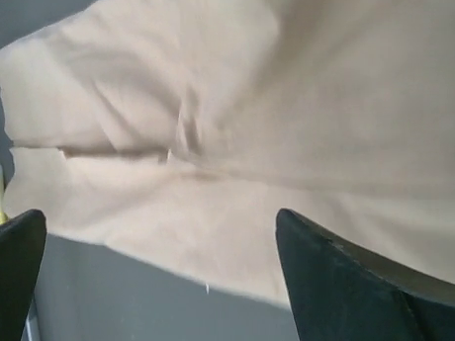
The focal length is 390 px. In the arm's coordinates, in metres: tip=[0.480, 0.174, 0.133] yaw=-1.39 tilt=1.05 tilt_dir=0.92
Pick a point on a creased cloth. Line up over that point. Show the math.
Creased cloth: at (299, 69)
Spot straight below the gripper: (297, 181)
Offset right in the image ≈ -0.003 m
Offset up in the image ≈ 0.060 m
Image right, in the arm's axes = (cos(yaw), sin(yaw)) = (cos(-1.39), sin(-1.39)) = (0.180, -0.984)
Image up, in the arm's axes = (-sin(yaw), cos(yaw)) = (0.984, 0.180)
Move = offset right × image right + offset up × image up = -0.003 × (0.180, -0.984) + 0.060 × (0.984, 0.180) = (0.058, 0.014) m
Target = tip + move = (0.480, 0.174) + (0.058, 0.014) = (0.538, 0.188) m
Length of the move = √(0.058² + 0.014²) = 0.060 m
Already lined up (within 0.02 m)? 0.060 ≥ 0.02, so no
